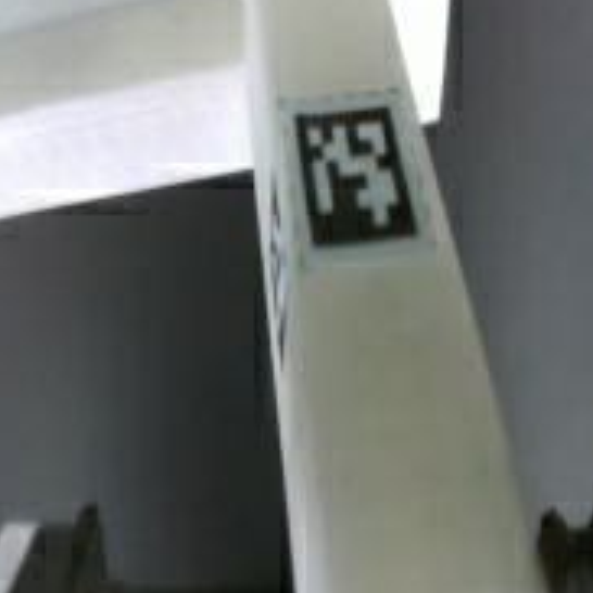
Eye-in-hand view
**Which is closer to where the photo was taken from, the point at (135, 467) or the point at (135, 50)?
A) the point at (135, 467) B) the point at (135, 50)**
B

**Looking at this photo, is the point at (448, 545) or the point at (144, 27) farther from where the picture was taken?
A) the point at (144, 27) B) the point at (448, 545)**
A

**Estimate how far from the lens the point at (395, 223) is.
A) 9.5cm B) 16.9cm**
A

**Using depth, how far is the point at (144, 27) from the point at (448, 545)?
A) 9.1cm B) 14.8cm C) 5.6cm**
B

